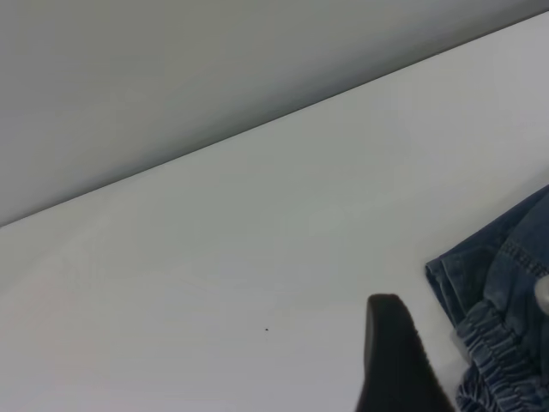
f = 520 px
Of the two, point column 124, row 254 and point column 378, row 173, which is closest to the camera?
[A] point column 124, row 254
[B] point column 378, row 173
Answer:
[B]
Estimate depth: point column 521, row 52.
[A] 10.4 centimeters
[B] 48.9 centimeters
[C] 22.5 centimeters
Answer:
[B]
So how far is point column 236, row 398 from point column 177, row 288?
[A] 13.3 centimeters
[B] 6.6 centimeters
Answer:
[A]
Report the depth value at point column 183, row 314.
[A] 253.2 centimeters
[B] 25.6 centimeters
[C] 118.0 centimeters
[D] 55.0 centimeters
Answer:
[D]
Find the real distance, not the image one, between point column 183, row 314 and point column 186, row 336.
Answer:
2.4 centimeters.
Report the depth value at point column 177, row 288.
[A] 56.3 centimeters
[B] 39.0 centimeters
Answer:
[A]
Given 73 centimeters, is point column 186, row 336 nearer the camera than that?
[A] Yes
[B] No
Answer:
[A]
